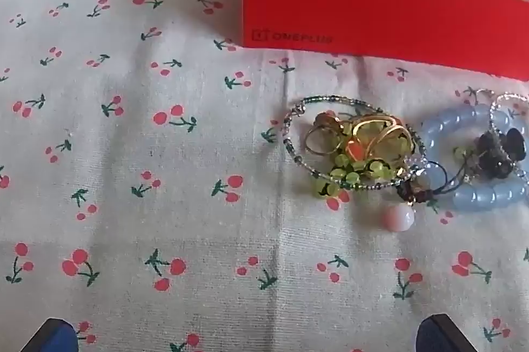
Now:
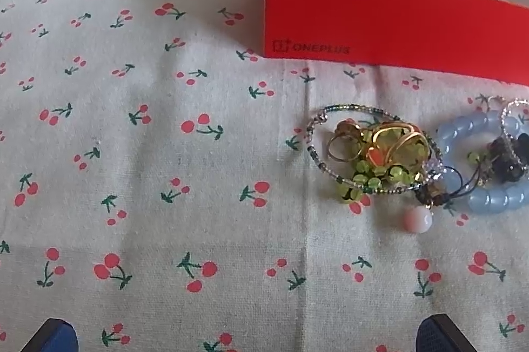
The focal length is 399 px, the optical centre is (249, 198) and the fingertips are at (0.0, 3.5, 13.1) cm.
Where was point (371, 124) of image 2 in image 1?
[352, 116]
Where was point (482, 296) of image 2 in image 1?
[466, 299]
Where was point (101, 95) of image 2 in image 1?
[75, 86]
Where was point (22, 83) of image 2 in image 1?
out of view
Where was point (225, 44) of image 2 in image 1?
[202, 33]
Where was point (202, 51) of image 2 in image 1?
[178, 41]
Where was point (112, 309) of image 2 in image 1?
[79, 307]
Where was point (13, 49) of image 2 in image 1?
out of view
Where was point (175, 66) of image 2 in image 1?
[150, 56]
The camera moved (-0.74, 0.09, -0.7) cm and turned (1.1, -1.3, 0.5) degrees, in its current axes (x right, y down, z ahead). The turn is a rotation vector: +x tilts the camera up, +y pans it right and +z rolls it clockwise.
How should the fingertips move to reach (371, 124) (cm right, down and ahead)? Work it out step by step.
Same point in image 1: (352, 116)
Lens distortion: too large to triangulate
Depth by eye ≈ 18.8 cm
Right of the camera ≈ 6.0 cm
Down from the camera ≈ -3.6 cm
Offset = (right, down, depth) - fingertips = (6.0, -3.6, 18.8) - (0.0, 3.5, 13.1) = (6.0, -7.1, 5.7) cm
Would closing now pinch that exact spot? no
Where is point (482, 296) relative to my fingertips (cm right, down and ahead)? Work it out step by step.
Same point in image 1: (466, 299)
Lens distortion: too large to triangulate
Depth by eye ≈ 14.1 cm
Right of the camera ≈ 9.7 cm
Down from the camera ≈ 4.1 cm
Offset = (right, down, depth) - fingertips = (9.7, 4.1, 14.1) - (0.0, 3.5, 13.1) = (9.7, 0.6, 1.0) cm
Would closing now pinch that exact spot? no
